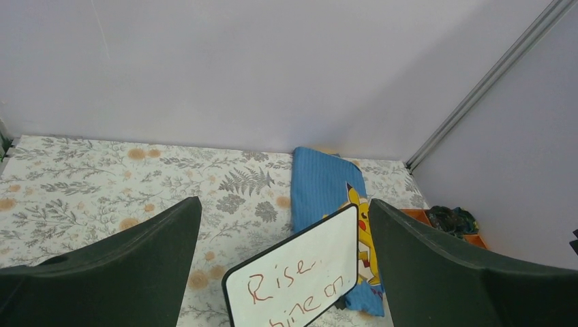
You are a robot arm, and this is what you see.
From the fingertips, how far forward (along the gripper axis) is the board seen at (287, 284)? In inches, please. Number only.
3.3

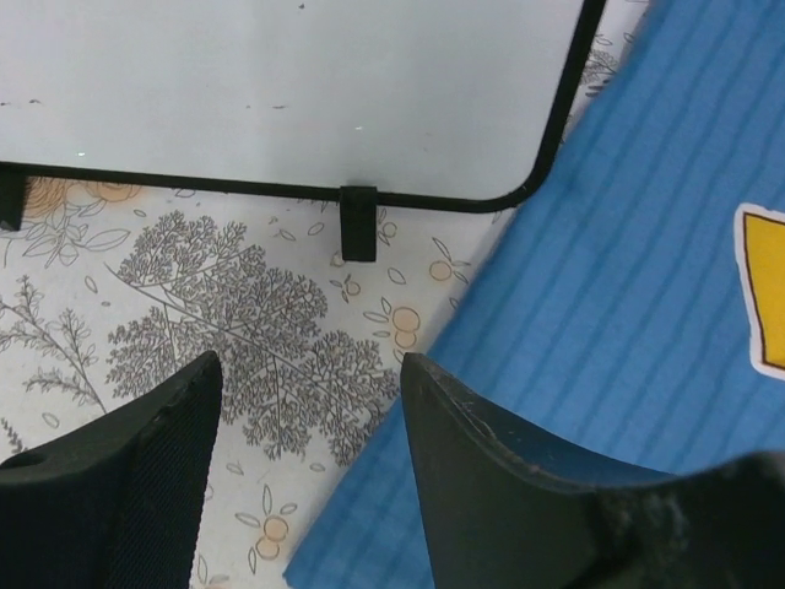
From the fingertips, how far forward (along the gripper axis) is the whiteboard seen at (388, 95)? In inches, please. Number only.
2.7

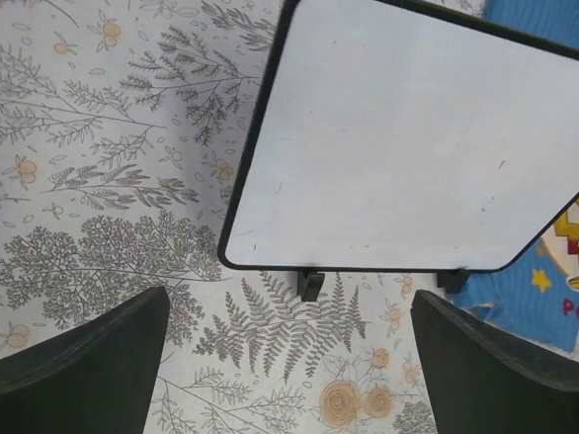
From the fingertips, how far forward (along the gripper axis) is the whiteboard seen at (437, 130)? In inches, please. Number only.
5.8

